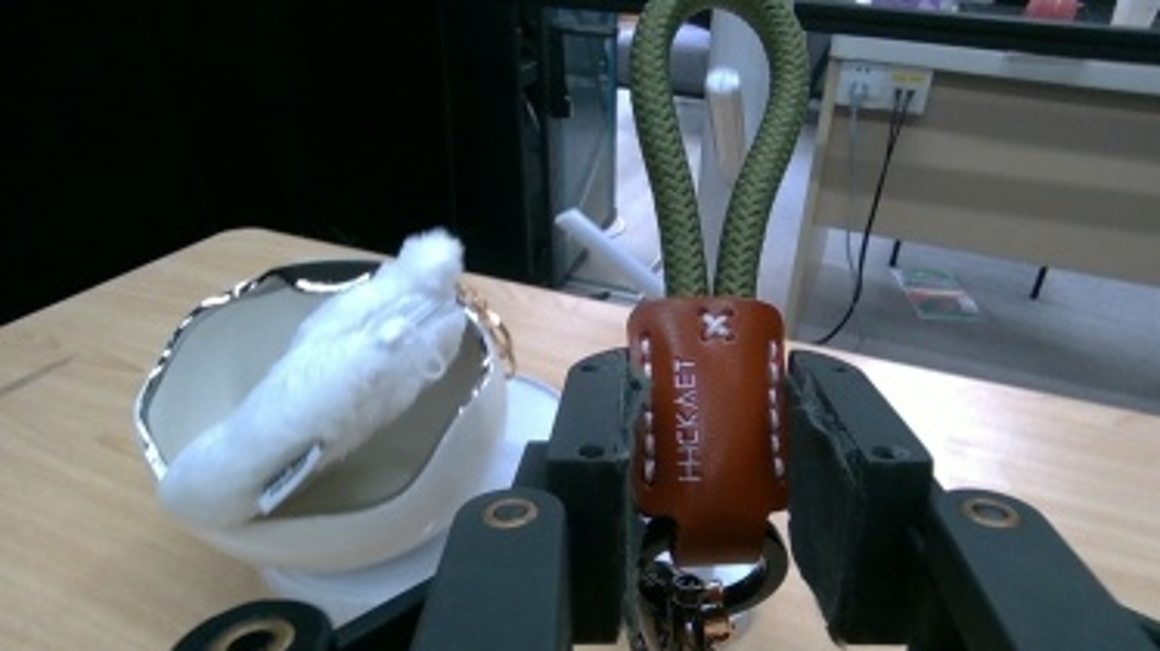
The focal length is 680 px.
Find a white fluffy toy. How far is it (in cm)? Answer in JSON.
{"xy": [376, 342], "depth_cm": 21.6}
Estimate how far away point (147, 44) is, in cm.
99.5
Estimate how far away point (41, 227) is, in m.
0.92
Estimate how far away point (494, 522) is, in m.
0.07
